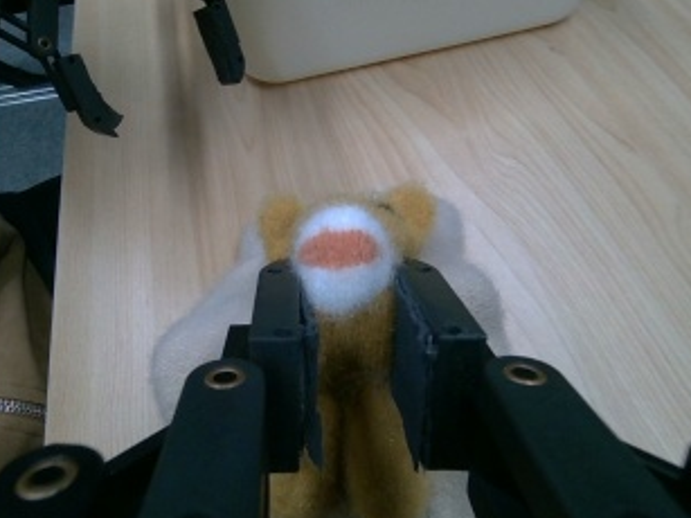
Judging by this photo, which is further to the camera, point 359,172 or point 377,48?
point 377,48

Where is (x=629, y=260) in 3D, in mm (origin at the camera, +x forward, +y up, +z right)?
(274, -1, 151)

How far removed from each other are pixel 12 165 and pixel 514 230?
113.4 centimetres

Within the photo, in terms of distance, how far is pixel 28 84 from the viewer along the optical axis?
1.108 metres

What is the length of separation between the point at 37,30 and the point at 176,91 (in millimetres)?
153

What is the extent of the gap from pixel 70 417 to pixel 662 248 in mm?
319

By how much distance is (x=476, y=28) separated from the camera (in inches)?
14.18

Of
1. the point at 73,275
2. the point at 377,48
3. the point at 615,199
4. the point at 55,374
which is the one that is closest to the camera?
the point at 55,374

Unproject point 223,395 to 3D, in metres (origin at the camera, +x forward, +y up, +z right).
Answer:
(0.062, -0.018, -0.016)

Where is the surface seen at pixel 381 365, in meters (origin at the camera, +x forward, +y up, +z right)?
(0.093, -0.020, 0.007)

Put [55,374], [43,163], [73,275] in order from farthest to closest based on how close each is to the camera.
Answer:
[43,163] → [73,275] → [55,374]

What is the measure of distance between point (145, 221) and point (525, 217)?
0.733 feet

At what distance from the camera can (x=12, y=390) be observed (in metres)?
0.246

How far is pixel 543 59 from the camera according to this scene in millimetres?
362

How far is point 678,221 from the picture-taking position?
28.8 centimetres

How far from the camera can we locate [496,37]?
1.232 ft

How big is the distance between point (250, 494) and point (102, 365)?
226 mm

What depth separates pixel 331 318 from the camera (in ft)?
0.293

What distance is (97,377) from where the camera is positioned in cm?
23.6

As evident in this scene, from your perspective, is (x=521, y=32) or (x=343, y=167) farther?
(x=521, y=32)

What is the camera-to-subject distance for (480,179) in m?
0.304

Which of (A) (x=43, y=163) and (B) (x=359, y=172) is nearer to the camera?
(B) (x=359, y=172)

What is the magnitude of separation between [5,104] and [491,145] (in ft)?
4.130
